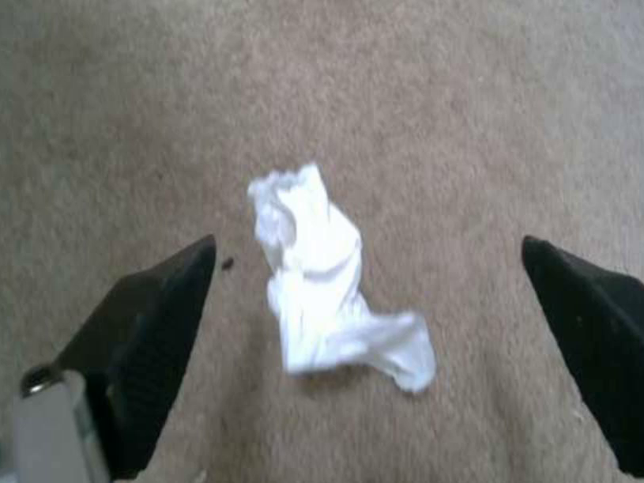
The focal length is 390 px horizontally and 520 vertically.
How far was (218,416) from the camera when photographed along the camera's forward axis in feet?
0.473

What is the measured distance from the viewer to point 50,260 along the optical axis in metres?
0.156

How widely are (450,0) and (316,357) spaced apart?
27.6 cm

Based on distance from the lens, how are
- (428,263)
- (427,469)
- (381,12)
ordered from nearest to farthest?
1. (427,469)
2. (428,263)
3. (381,12)

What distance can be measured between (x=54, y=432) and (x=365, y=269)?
13.8 centimetres

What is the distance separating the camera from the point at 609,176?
0.862 feet

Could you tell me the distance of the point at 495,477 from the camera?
15.5 cm

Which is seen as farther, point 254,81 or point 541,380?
point 254,81

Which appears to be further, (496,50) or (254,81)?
(496,50)

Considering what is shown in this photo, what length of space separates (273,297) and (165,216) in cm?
5.7

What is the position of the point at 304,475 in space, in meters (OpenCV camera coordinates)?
(-0.007, 0.065, 0.141)

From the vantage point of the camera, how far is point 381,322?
164 millimetres

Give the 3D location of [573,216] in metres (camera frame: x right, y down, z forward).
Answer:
(0.159, -0.012, 0.235)

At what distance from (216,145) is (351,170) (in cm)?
7.2

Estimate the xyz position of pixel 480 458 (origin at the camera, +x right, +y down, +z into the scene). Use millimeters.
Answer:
(66, 69, 157)

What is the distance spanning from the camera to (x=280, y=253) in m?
0.168

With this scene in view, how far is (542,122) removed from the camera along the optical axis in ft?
0.896

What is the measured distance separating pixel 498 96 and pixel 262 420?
237mm

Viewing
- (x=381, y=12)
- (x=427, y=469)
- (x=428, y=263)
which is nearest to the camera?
(x=427, y=469)

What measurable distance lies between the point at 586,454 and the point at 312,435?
0.127 m

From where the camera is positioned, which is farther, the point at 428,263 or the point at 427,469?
the point at 428,263

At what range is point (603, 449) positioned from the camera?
0.170 m

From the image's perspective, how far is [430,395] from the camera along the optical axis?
164 mm
